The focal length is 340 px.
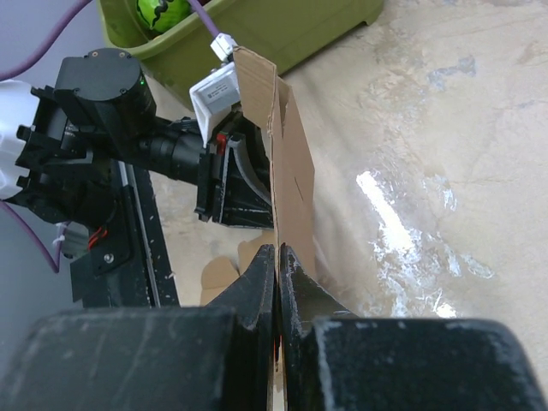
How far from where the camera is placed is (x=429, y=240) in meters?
0.349

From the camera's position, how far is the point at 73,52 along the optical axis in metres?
0.594

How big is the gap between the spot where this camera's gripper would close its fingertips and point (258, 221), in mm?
205

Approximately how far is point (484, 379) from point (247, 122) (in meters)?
0.317

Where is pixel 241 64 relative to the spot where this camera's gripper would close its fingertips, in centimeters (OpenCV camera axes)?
(-2.2, -10.4, 4.9)

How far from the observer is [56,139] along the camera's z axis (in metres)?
0.305

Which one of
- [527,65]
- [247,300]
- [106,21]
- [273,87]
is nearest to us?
[247,300]

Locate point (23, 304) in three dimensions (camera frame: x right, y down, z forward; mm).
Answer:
(-409, 149, 529)

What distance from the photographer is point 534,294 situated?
0.301 m

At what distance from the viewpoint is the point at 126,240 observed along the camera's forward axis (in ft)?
1.598

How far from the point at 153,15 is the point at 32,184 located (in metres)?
0.302

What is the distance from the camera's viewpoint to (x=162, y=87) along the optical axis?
0.602 metres

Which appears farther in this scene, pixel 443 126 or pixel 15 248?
pixel 15 248

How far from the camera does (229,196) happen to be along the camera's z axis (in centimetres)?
33.0

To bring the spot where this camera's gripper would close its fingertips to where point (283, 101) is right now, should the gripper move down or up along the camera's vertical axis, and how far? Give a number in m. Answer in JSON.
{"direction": "up", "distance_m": 0.081}

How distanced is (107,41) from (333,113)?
0.293 metres

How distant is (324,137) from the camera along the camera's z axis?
440 millimetres

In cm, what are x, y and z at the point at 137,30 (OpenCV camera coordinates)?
(-22.1, -27.8, 51.4)

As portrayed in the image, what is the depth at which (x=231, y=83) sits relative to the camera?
0.258m

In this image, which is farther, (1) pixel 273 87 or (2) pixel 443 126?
(2) pixel 443 126

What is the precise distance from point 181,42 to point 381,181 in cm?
27.5

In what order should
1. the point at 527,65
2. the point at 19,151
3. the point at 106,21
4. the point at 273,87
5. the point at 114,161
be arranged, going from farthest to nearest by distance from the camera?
the point at 114,161 > the point at 106,21 > the point at 527,65 > the point at 19,151 > the point at 273,87

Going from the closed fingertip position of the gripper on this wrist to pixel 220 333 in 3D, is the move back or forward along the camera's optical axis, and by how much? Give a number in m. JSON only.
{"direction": "back", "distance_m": 0.115}

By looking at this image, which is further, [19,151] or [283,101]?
[19,151]

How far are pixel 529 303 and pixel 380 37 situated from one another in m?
0.374

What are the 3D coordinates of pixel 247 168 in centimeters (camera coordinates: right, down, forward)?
(-3.1, -3.9, 30.8)

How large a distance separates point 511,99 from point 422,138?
10.1 cm
